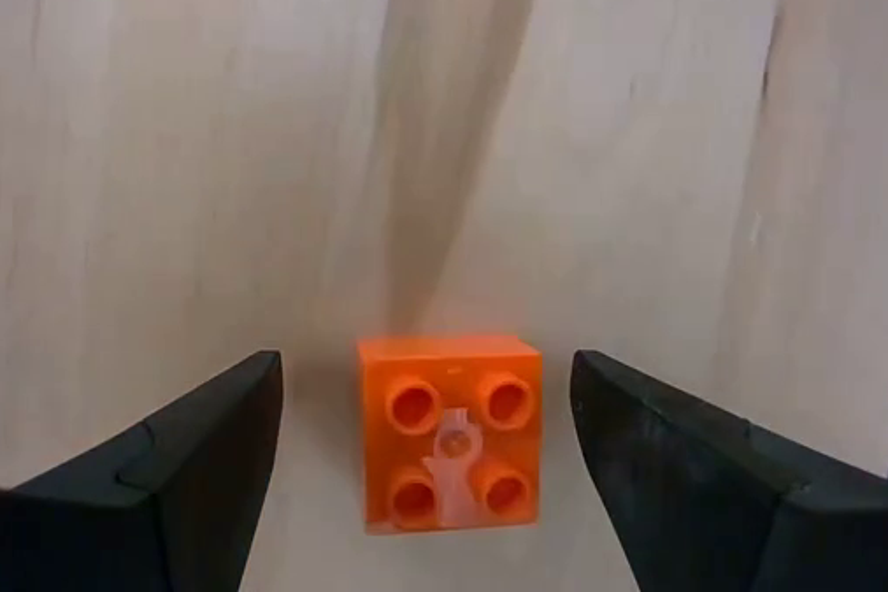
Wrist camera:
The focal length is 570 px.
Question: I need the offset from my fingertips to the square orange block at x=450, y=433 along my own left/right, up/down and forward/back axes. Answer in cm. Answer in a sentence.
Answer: Measured from the fingertips in the gripper frame, the square orange block at x=450, y=433 lies 0.2 cm to the right, 0.3 cm down and 1.2 cm back.

